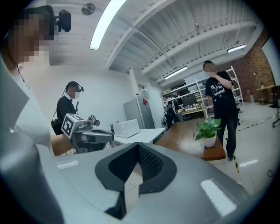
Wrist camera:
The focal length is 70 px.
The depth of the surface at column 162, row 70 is 3.11 m.
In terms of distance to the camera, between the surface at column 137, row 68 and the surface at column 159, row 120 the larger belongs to the surface at column 159, row 120.
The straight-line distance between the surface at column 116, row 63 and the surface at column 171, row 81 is 3.30 m.
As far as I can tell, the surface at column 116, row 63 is 1.98 m from the camera.
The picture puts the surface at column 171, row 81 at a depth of 3.79 m.
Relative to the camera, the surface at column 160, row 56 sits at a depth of 2.07 m.
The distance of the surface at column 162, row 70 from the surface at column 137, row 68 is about 1.43 m.
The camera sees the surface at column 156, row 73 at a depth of 3.37 m.
